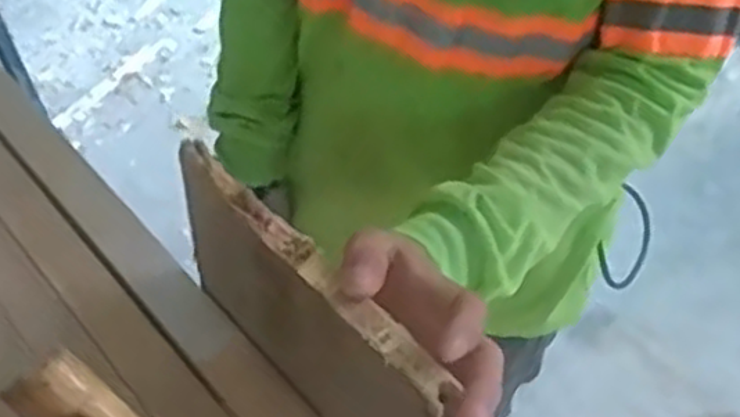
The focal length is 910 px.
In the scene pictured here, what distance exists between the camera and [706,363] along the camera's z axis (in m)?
1.746

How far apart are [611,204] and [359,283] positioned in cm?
37.0

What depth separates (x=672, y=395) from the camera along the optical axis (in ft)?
5.410

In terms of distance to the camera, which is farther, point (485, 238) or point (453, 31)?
point (453, 31)

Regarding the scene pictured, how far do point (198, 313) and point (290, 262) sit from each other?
6.18 inches

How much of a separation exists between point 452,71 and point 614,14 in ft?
0.394

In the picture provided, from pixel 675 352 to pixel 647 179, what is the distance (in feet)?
1.296

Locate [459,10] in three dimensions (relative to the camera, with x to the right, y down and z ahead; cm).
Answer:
(6.3, -14.1, 66.3)

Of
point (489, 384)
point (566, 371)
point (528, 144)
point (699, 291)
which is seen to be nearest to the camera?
point (489, 384)

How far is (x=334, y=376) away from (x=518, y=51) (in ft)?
0.965

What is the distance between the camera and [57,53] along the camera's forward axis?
2.233 m

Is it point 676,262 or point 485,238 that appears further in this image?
point 676,262

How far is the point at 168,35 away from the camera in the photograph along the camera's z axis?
227.8 cm

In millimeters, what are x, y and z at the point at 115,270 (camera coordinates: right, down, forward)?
(-185, 45, 650)

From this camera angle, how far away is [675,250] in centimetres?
188.8

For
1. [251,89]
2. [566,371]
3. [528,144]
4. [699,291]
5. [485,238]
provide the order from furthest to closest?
1. [699,291]
2. [566,371]
3. [251,89]
4. [528,144]
5. [485,238]

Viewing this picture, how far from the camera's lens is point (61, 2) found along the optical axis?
236.3 centimetres

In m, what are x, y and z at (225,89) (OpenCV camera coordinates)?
(-0.135, -0.111, 0.847)

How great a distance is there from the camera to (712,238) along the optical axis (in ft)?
6.200

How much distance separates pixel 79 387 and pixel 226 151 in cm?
58.7

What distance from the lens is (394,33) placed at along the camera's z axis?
695 millimetres

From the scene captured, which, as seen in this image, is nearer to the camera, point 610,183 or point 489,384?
point 489,384

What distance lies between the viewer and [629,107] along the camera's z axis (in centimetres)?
64.2
